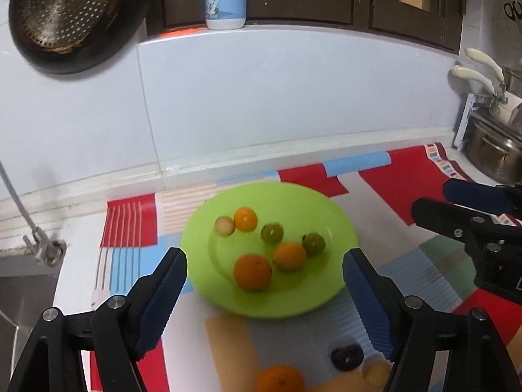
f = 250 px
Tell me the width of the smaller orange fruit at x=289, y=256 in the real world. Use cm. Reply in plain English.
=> In reality, the smaller orange fruit at x=289, y=256 is 3.7 cm wide.
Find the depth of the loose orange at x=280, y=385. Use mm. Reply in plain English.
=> The distance between the lens and the loose orange at x=280, y=385 is 154 mm.
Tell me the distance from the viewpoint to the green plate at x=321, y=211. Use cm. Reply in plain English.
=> The depth of the green plate at x=321, y=211 is 34.8 cm.
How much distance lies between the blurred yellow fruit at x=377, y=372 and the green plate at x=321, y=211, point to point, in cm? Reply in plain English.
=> The direct distance between the blurred yellow fruit at x=377, y=372 and the green plate at x=321, y=211 works out to 22.8 cm.
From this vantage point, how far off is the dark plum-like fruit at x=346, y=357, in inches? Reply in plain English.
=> The dark plum-like fruit at x=346, y=357 is at a depth of 7.0 in.
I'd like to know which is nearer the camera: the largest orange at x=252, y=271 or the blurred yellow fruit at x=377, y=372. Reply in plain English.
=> In this photo, of the largest orange at x=252, y=271 and the blurred yellow fruit at x=377, y=372, the one closer to the camera is the blurred yellow fruit.
